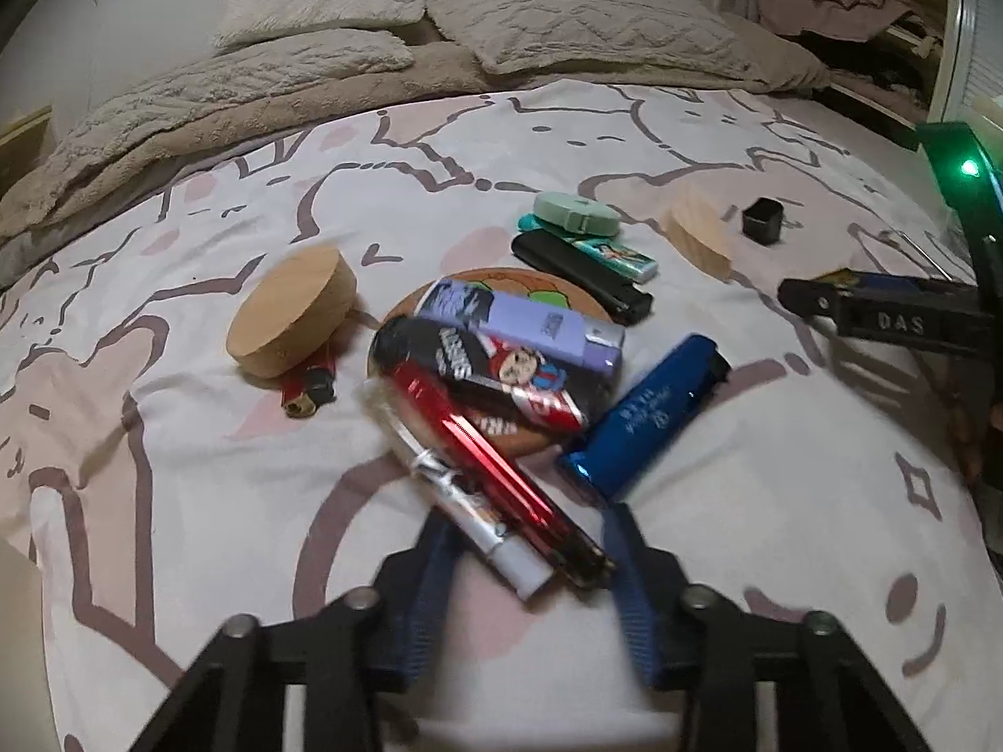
> Hey, how would you shift the blue lighter at pixel x=624, y=443 so it ends up where the round wooden lid at pixel x=305, y=296 is? Use the camera's left/right, up/down and forward/back. In centimeters, please.
left: 11.6 / up: 5.5 / forward: 2.1
> In the robot's view, is the blue lighter wider than 5 cm? Answer yes or no.
no
